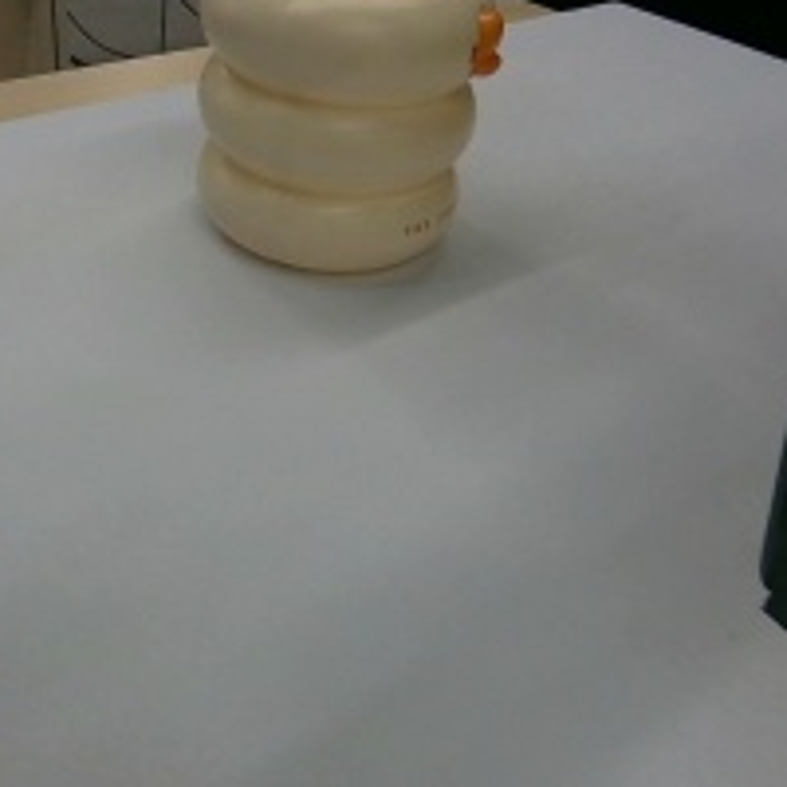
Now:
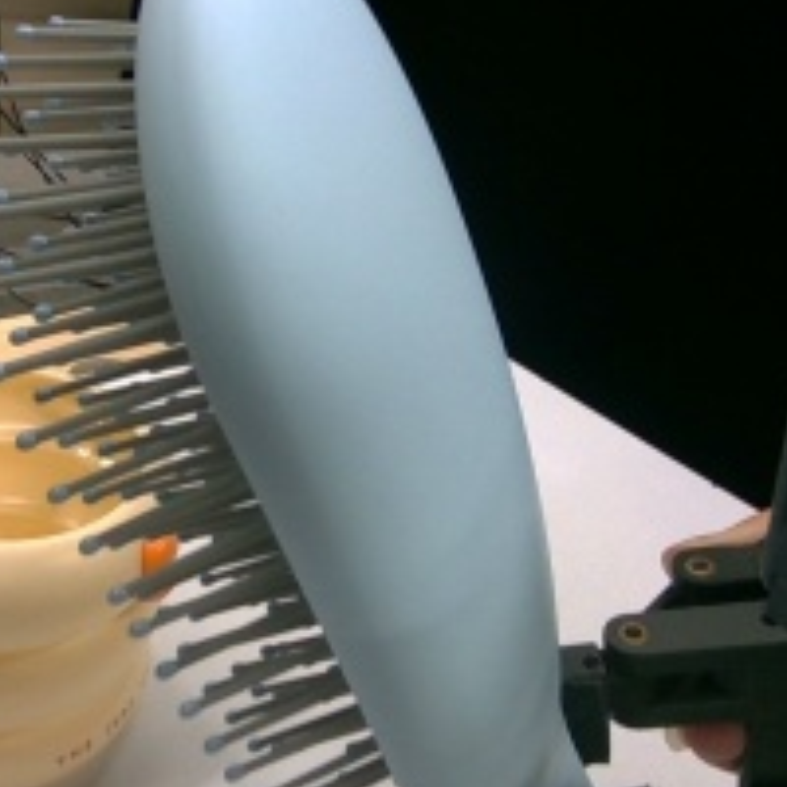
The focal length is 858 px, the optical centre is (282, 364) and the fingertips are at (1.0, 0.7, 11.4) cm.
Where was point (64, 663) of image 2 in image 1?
[411, 128]
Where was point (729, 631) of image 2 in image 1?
out of view
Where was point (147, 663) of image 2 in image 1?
[467, 166]
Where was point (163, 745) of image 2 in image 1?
[498, 238]
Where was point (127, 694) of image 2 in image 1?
[457, 189]
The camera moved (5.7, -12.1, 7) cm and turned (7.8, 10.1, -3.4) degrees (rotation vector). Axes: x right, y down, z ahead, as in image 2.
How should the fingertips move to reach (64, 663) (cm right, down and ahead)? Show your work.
Same point in image 1: (411, 128)
Lens distortion: small
With the camera's turn undone = (411, 128) rotated by (-7.8, -10.1, 3.4) degrees = (267, 255)
Parallax in y = 255 - 663 = -408 px
Pixels from centre = 255 - 364 = -109 px
Depth = (focal length · move down - pixels from centre · move ahead) / parallax = (858 · (-12.1) - (-109) · 7) / (-408) = (-10381.8 - (-763)) / (-408) = -9618.8 / (-408) = 23.6 cm
Right of the camera = (x - centre x) · depth / focal length = (64 - 282) · 23.6 / 858 = -6.0 cm
Down from the camera = (y - centre y) · depth / focal length = (663 - 364) · 23.6 / 858 = 8.2 cm
Offset = (right, down, depth) - fingertips = (-6.0, 8.2, 23.6) - (1.0, 0.7, 11.4) = (-7.0, 7.5, 12.2) cm
Between the fingers? no
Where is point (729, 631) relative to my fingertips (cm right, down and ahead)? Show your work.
Same point in image 1: out of view, so can't triangulate
Depth ≈ 15.1 cm
Right of the camera = (x - centre x) · depth / focal length = (729 - 282) · 15.1 / 858 = 7.9 cm
Down from the camera = (y - centre y) · depth / focal length = (631 - 364) · 15.1 / 858 = 4.7 cm
Offset = (right, down, depth) - fingertips = (7.9, 4.7, 15.1) - (1.0, 0.7, 11.4) = (6.9, 4.0, 3.7) cm
Between the fingers? no
